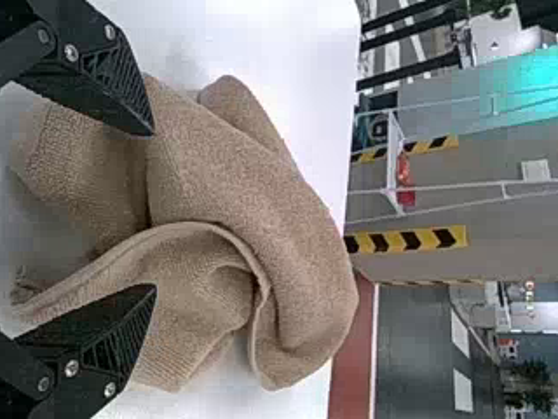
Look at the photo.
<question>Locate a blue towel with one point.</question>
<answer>I don't see the blue towel anywhere in the frame.</answer>
